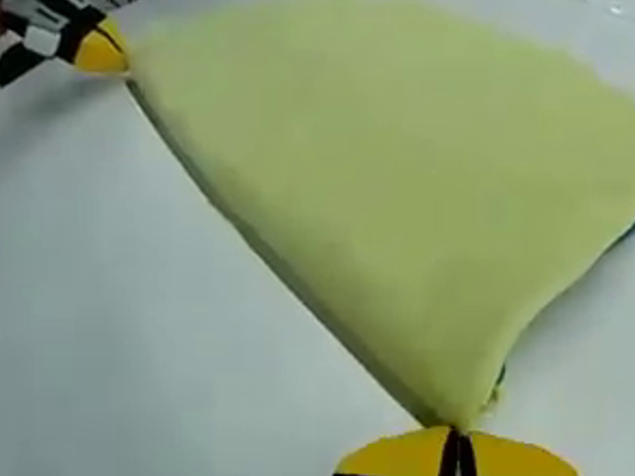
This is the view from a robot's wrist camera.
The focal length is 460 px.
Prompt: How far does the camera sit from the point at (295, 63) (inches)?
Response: 11 in.

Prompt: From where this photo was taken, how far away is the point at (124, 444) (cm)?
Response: The camera is 13 cm from the point at (124, 444).

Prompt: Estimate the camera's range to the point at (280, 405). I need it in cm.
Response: About 14 cm.

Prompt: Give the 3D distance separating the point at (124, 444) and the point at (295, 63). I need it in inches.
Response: Around 10 in.

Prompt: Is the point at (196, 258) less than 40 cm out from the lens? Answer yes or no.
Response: Yes

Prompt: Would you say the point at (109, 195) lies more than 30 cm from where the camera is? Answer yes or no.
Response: No

